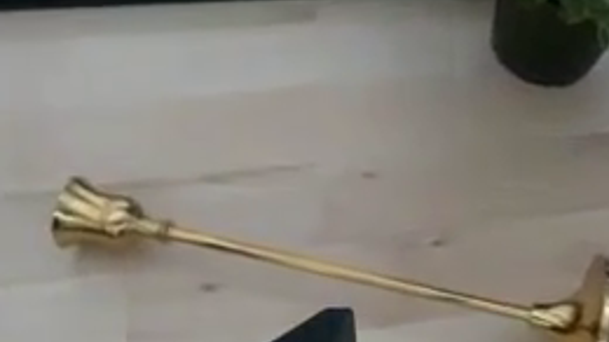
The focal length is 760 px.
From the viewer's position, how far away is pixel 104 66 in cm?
44.1

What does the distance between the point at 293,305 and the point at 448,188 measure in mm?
102

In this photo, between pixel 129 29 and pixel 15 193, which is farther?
pixel 129 29

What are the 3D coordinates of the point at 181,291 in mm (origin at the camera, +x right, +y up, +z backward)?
(-55, -57, -373)

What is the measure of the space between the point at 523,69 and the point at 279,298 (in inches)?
7.55

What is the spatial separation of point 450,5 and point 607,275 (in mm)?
221

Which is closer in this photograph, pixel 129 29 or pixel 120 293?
pixel 120 293

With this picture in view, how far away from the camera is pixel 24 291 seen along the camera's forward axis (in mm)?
375

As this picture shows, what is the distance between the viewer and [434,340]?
1.166 feet

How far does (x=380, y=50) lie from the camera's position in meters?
0.448

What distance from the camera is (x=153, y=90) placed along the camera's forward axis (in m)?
0.433

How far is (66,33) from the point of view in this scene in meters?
0.453

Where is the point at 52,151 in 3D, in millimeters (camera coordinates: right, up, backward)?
(-121, 9, -414)

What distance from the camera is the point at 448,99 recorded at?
0.429 meters

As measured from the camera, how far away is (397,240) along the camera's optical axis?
38.4cm

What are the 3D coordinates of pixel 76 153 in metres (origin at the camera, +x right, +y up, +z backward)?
(-0.110, 0.008, -0.413)

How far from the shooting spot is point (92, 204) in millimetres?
366

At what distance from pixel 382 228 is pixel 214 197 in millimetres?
85

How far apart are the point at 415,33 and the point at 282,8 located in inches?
3.13
